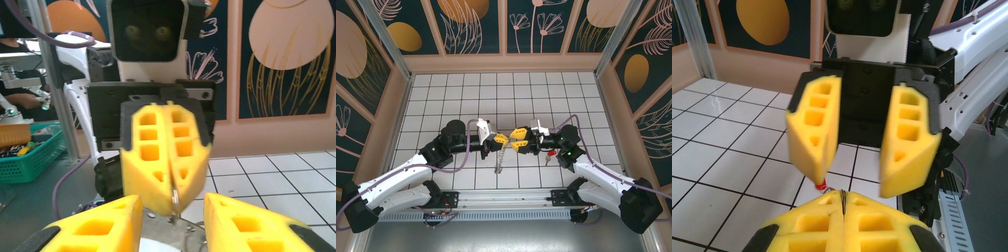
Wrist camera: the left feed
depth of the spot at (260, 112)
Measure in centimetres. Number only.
73.3

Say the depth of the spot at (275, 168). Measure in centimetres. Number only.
62.5

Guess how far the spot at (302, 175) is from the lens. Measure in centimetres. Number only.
58.0

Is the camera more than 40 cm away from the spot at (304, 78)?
Yes

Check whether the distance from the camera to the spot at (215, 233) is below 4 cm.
No

